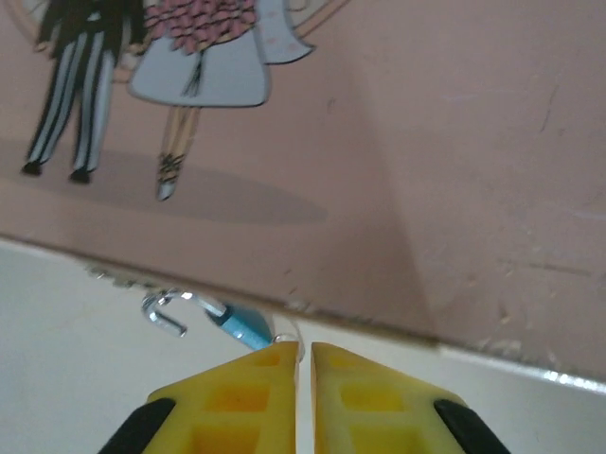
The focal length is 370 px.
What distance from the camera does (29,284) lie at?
0.191 m

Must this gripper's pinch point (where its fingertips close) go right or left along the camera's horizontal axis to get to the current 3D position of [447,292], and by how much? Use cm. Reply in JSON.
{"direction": "right", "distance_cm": 2.7}

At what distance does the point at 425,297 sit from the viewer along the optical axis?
72 mm

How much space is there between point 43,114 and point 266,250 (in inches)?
2.71

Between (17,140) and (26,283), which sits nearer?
(17,140)

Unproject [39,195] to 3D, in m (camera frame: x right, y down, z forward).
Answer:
(-0.065, -0.008, 0.091)

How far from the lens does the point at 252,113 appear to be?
82mm

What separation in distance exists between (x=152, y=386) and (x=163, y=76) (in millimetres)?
142

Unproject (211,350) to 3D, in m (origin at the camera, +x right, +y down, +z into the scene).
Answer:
(-0.040, 0.055, 0.166)

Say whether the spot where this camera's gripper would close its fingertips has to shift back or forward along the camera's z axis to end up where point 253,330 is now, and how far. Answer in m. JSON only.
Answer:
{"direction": "forward", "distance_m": 0.059}

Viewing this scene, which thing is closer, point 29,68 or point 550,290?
point 550,290

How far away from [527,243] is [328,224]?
0.038 m

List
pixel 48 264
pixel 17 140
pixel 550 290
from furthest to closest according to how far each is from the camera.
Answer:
pixel 48 264
pixel 17 140
pixel 550 290

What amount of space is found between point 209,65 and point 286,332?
0.366 ft

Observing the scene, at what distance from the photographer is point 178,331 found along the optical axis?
0.558 feet

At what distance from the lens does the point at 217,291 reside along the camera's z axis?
0.080m

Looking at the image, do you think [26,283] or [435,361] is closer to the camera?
[435,361]

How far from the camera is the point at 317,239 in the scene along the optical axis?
77 mm

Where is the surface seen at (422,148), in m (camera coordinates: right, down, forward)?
(0.025, -0.016, 0.075)

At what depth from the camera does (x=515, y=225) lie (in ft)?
0.231

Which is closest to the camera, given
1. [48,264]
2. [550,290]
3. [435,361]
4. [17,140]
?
[550,290]

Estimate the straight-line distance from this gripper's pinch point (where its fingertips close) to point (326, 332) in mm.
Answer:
64

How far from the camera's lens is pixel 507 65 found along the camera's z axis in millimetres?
74

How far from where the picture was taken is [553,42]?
73 millimetres

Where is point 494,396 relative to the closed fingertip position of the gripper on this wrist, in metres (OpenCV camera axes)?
(0.072, 0.031, 0.046)

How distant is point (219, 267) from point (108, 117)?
4.6cm
